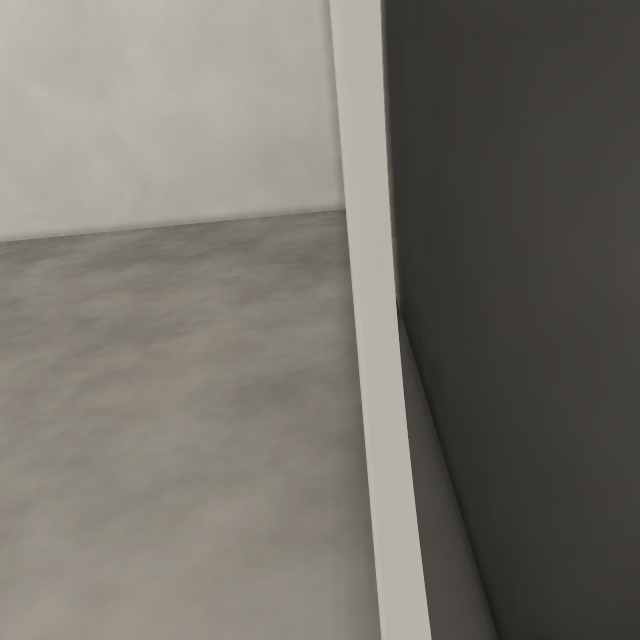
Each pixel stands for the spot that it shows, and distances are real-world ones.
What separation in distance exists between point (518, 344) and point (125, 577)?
0.47 meters

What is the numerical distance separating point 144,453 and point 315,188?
1.58m

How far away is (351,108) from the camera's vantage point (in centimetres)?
6.0

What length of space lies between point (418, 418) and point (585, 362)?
0.51m

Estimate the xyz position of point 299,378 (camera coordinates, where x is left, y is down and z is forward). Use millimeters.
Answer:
(36, 102, 848)

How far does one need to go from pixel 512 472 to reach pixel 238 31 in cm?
197.4

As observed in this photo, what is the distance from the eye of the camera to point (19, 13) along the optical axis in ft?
6.04

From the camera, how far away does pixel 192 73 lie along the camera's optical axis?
6.257 feet

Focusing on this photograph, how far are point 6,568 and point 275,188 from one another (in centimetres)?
176.1

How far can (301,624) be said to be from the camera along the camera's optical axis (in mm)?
447

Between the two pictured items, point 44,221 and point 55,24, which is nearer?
point 55,24

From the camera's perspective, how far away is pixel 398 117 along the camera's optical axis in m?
0.82

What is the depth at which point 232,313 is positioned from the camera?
45.34 inches

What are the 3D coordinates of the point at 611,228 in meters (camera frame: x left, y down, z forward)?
(-0.113, -0.035, 0.188)

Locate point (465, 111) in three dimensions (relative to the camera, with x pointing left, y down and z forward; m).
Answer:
(-0.116, -0.167, 0.389)

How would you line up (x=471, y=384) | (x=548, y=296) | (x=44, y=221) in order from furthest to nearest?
1. (x=44, y=221)
2. (x=471, y=384)
3. (x=548, y=296)

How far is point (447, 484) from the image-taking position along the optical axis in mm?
587

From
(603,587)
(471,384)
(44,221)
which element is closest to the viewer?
(603,587)

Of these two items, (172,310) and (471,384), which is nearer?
(471,384)

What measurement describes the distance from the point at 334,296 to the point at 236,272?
390 mm

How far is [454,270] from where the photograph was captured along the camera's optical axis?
47.7 centimetres

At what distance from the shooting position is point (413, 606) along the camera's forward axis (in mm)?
23

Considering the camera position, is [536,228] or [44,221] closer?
[536,228]
